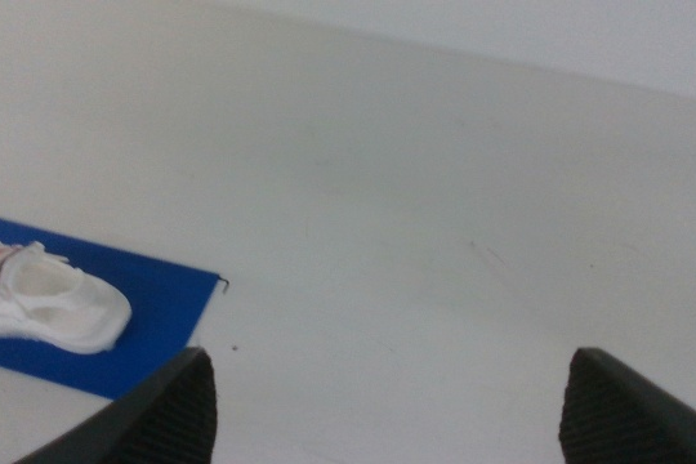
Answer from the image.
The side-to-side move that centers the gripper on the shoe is 21 centimeters left.
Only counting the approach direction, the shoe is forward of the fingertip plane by 21 centimeters.
